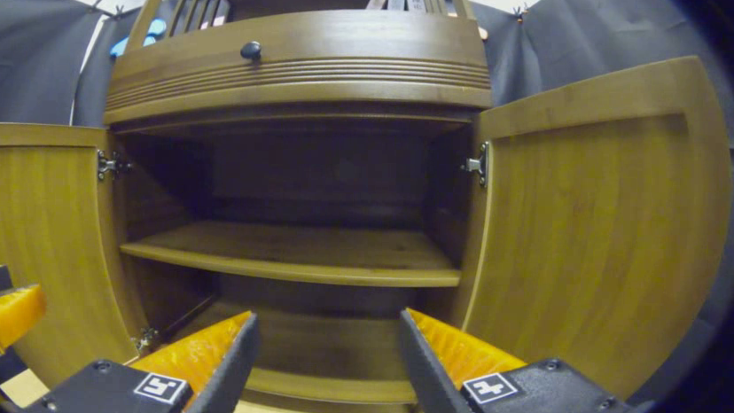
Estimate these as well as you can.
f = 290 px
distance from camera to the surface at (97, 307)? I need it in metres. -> 0.269 metres
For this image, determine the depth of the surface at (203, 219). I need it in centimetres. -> 54.7 centimetres
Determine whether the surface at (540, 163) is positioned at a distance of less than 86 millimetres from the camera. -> No
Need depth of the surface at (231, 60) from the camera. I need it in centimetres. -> 28.5 centimetres
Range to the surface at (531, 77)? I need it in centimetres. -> 88.6 centimetres
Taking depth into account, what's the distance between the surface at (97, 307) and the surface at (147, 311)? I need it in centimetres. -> 12.6 centimetres
